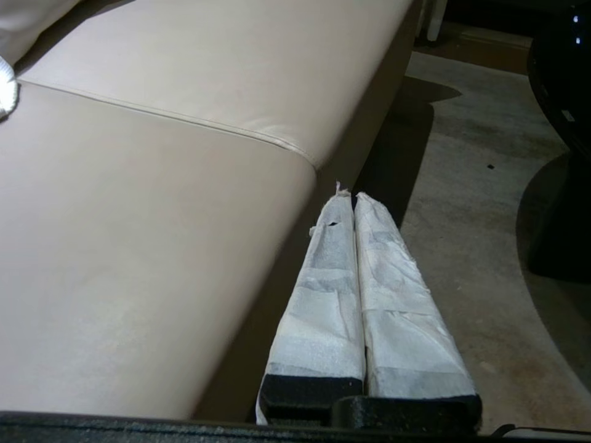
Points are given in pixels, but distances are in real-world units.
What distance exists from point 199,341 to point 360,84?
0.450 m

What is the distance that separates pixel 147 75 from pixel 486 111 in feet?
3.609

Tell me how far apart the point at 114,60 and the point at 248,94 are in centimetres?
23.4

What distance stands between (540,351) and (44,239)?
83.7 cm

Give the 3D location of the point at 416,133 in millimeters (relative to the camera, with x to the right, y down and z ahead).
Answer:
(374, -272, 1212)

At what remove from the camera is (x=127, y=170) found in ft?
1.466

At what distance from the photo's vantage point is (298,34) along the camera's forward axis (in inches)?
26.73

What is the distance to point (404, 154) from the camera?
1147 mm

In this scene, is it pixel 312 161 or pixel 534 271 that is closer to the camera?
pixel 312 161

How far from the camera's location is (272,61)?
62.1 centimetres

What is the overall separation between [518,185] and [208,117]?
895 millimetres

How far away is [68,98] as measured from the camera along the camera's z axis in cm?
55.4

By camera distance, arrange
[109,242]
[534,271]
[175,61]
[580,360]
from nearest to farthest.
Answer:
[109,242], [175,61], [580,360], [534,271]

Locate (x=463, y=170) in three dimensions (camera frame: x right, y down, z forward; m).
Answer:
(0.472, -0.143, 1.096)

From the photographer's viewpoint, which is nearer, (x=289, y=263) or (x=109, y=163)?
(x=289, y=263)

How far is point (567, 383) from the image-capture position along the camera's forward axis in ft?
2.314

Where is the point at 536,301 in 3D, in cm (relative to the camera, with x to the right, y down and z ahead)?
(51.5, 17.2, 81.9)

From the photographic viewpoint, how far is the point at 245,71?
0.600 metres

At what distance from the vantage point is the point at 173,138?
49.1 centimetres

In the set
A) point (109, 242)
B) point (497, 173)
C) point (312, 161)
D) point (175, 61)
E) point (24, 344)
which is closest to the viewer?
point (24, 344)

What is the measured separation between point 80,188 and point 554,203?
77.9cm

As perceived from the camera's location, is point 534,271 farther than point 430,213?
No

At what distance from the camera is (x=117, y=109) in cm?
53.5
